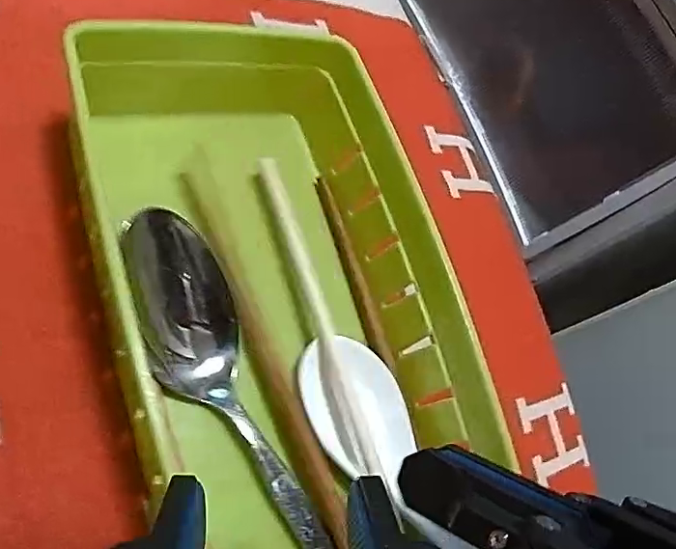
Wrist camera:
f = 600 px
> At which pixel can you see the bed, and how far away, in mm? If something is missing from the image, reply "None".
None
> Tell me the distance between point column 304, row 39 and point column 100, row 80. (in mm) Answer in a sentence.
A string stretched from point column 304, row 39 to point column 100, row 80 would measure 81 mm.
